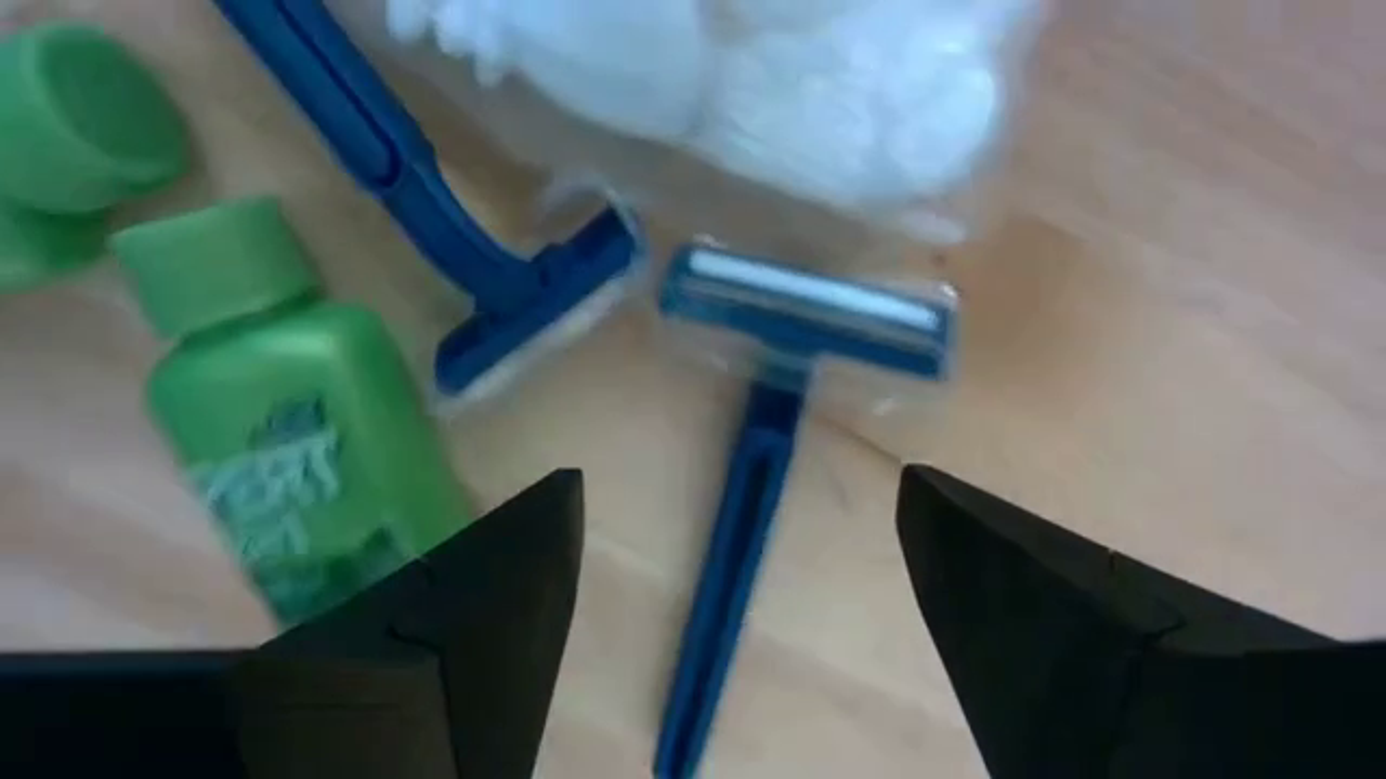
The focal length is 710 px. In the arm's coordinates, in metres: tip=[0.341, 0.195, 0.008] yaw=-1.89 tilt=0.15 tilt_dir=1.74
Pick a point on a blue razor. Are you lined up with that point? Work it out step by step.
Blue razor: at (756, 433)
Where the gripper would land: (762, 464)
Offset right in the picture ≈ -0.001 m
Offset up in the picture ≈ 0.006 m
Picture right, in the arm's axes = (cos(yaw), sin(yaw)) = (cos(-1.89), sin(-1.89)) = (-0.314, -0.949)
Picture up, in the arm's axes = (-sin(yaw), cos(yaw)) = (0.949, -0.314)
Move = offset right × picture right + offset up × picture up = -0.001 × (-0.314, -0.949) + 0.006 × (0.949, -0.314) = (0.006, -0.001) m
Goal = tip + move = (0.341, 0.195) + (0.006, -0.001) = (0.347, 0.194) m
Length of the move = √(0.006² + (-0.001)²) = 0.006 m
Lined up (within 0.02 m)? 0.006 < 0.02, so yes
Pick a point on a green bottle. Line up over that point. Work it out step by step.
Green bottle: at (304, 468)
Where the gripper would land: (762, 464)
Offset right in the picture ≈ -0.064 m
Offset up in the picture ≈ 0.010 m
Picture right, in the arm's axes = (cos(yaw), sin(yaw)) = (cos(-1.89), sin(-1.89)) = (-0.314, -0.949)
Picture up, in the arm's axes = (-sin(yaw), cos(yaw)) = (0.949, -0.314)
Move = offset right × picture right + offset up × picture up = -0.064 × (-0.314, -0.949) + 0.010 × (0.949, -0.314) = (0.030, 0.058) m
Goal = tip + move = (0.341, 0.195) + (0.030, 0.058) = (0.371, 0.253) m
Length of the move = √(0.030² + 0.058²) = 0.065 m
Lined up before the move (within 0.02 m)? 0.065 ≥ 0.02, so no
